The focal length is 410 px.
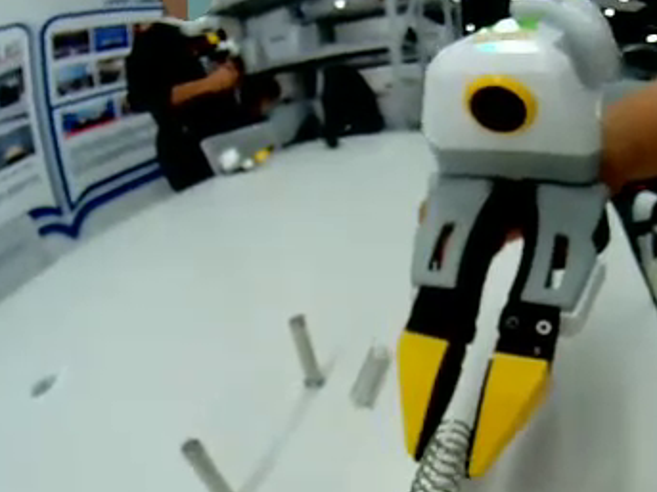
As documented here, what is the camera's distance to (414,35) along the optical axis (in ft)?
8.834

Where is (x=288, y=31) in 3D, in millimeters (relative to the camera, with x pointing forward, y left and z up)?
(2506, 337, 1463)

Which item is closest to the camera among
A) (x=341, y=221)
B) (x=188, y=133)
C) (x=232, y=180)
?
(x=341, y=221)

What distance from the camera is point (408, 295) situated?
389mm

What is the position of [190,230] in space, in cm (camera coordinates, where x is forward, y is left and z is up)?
(78.7, 27.8, 3.8)

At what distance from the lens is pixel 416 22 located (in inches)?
102.95

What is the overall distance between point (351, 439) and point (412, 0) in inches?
116.12

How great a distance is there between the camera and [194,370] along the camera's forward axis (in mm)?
340

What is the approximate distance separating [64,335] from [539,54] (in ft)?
1.938

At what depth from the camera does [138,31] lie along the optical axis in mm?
2133

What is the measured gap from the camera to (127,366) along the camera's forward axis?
0.368 m

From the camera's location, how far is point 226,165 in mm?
1356

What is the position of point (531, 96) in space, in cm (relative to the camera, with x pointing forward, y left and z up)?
(12.8, -6.9, 5.7)

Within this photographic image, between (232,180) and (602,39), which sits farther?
(232,180)

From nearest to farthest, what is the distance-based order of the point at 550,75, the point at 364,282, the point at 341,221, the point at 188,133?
1. the point at 550,75
2. the point at 364,282
3. the point at 341,221
4. the point at 188,133

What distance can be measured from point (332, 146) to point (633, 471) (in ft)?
4.833

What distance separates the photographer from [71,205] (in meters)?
1.936

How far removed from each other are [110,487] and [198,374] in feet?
0.428

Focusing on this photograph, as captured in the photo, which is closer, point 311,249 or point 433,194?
point 433,194

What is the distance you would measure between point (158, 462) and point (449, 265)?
23.8 centimetres

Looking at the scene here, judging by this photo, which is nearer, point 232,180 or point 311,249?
point 311,249

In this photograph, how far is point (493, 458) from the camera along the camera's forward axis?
0.120m

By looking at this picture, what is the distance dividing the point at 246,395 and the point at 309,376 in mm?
55
